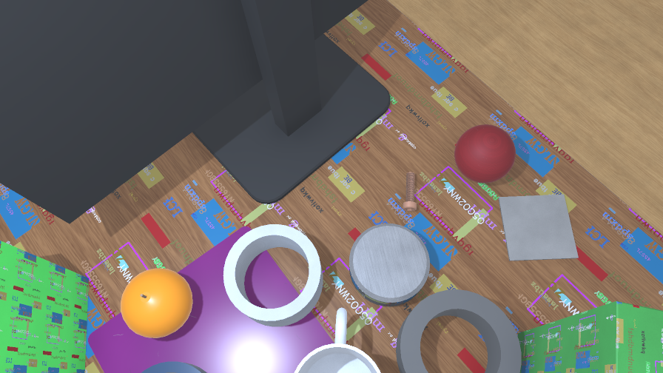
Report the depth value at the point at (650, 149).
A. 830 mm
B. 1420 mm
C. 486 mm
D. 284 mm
B
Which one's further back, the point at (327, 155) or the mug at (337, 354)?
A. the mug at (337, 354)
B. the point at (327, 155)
B
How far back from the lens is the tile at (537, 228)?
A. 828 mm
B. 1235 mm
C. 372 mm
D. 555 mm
D
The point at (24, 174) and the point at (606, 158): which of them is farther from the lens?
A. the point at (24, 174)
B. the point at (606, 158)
B
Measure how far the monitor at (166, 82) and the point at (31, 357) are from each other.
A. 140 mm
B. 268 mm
B
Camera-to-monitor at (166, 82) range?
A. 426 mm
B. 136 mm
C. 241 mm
A
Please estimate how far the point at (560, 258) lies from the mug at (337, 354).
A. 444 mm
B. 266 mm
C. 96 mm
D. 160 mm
B
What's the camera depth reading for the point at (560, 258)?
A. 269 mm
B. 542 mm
B
